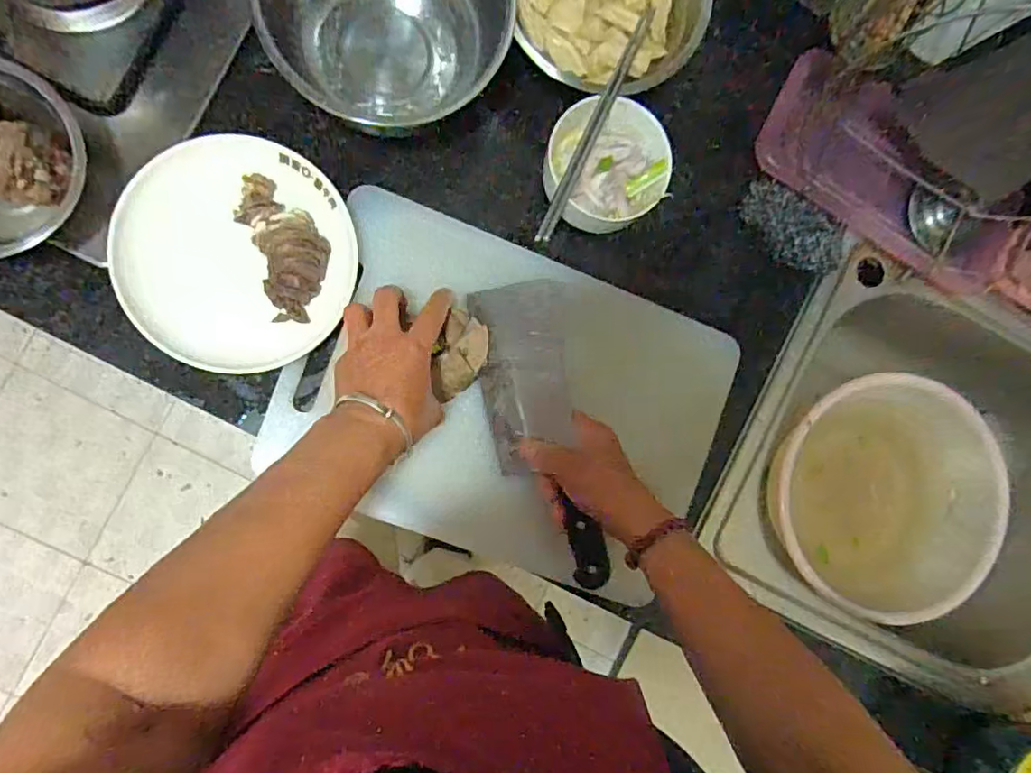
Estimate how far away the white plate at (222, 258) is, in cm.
50.0
